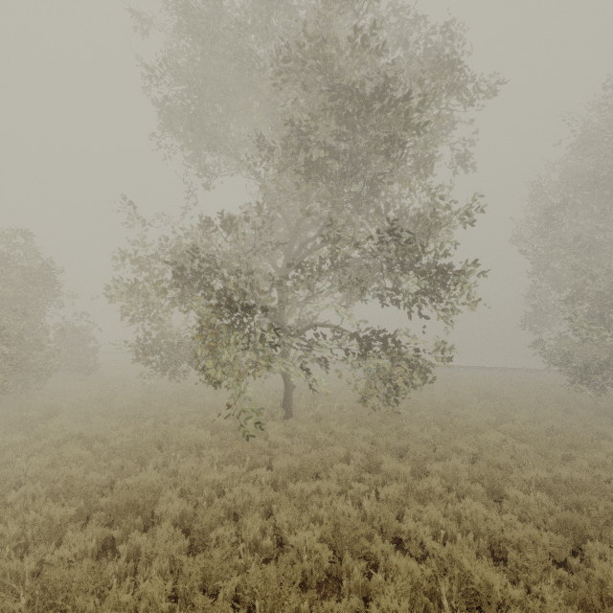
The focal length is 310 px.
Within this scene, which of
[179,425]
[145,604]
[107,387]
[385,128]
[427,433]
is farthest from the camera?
[107,387]

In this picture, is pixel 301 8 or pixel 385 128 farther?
pixel 301 8

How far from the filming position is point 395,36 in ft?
34.8

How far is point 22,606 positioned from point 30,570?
0.45 metres

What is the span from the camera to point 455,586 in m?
4.04

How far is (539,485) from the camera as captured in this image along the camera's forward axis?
7.08 metres

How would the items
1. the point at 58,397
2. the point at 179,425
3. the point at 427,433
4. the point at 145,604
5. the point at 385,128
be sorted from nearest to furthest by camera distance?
the point at 145,604 → the point at 385,128 → the point at 427,433 → the point at 179,425 → the point at 58,397

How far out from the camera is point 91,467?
23.3 ft

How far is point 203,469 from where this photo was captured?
704 centimetres

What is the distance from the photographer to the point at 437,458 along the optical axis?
8609 mm

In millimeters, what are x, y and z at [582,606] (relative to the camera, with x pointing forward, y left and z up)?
(3861, -3481, -3783)

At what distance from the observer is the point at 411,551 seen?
4.99 meters

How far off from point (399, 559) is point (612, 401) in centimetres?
1996

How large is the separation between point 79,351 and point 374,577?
20.2 m

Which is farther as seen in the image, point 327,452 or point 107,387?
point 107,387

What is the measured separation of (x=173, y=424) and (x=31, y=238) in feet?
37.6

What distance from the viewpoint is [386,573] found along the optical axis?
4.55 metres

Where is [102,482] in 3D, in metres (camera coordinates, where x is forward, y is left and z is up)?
(6.75, 4.48, -3.87)

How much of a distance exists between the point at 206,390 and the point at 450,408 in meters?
12.1

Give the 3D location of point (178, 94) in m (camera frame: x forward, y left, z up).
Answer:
(10.77, 4.49, 7.46)

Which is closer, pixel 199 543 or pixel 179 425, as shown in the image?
pixel 199 543

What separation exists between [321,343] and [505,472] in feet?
19.3

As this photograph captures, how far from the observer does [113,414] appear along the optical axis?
421 inches
